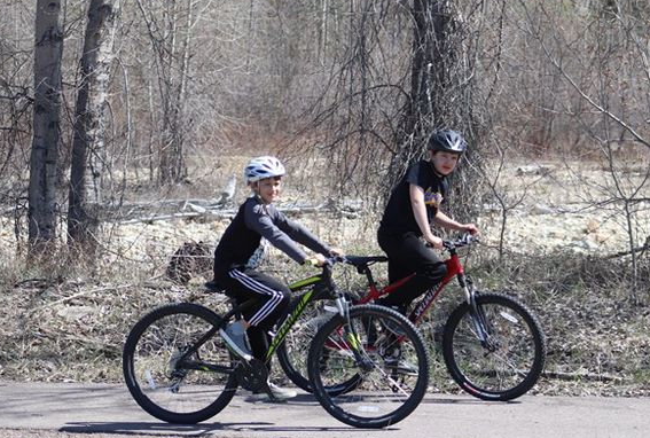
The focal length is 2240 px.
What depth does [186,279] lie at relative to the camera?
2143cm

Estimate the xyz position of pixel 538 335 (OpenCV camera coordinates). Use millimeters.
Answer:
(1429, 780, 15031)

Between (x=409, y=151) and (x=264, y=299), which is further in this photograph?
(x=409, y=151)

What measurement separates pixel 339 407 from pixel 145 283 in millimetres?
6708

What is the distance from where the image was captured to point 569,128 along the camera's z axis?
90.7 ft

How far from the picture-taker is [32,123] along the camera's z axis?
24485 mm

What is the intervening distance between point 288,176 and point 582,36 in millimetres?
3675

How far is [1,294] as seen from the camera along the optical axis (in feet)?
69.0

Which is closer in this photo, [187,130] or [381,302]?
[381,302]

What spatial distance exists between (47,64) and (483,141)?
4.70 meters

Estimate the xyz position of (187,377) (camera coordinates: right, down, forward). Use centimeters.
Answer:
(-100, 116, 1636)

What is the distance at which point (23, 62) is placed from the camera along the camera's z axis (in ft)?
80.2

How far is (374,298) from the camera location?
51.3 feet

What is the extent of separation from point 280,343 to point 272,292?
0.45 metres

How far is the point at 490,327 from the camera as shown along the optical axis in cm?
1549

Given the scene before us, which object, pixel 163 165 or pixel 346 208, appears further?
pixel 163 165

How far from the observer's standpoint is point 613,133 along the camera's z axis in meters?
25.6

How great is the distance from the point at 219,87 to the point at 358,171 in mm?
25471

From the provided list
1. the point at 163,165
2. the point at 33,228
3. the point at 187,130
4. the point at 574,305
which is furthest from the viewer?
the point at 187,130

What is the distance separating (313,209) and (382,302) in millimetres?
11593

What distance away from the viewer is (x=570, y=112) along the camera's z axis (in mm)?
21072

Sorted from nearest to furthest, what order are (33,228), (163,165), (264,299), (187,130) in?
(264,299) → (33,228) → (163,165) → (187,130)

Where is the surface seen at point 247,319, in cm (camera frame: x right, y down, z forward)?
(-51, 65, 1464)
